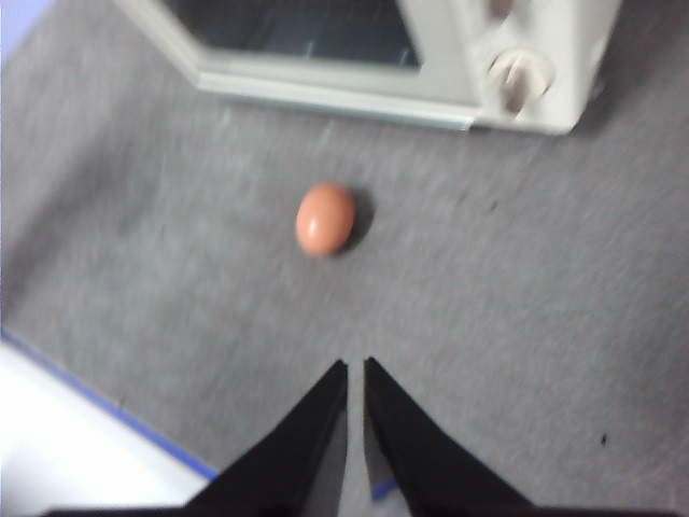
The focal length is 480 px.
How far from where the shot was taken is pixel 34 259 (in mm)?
506

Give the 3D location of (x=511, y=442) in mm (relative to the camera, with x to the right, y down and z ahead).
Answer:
(94, 109, 287)

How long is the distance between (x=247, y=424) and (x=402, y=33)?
0.29 metres

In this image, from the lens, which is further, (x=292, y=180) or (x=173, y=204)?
(x=173, y=204)

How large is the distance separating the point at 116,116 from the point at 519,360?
0.51m

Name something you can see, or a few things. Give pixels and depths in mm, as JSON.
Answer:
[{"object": "egg", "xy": [325, 220], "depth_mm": 359}]

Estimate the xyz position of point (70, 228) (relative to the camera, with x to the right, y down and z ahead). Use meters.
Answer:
(-0.293, -0.029, 0.506)

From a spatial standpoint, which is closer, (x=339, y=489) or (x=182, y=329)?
(x=339, y=489)

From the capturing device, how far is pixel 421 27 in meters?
0.30

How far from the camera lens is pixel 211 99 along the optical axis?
51.3 cm

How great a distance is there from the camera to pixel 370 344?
34.2cm

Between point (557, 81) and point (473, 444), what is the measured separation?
221 millimetres

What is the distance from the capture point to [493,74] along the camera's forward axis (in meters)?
0.30

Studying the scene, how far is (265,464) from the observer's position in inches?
2.96

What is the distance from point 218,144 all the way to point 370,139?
0.533 feet

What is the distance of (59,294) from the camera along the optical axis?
473 mm

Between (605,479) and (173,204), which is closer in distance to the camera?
(605,479)

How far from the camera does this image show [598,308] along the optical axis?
0.30 m
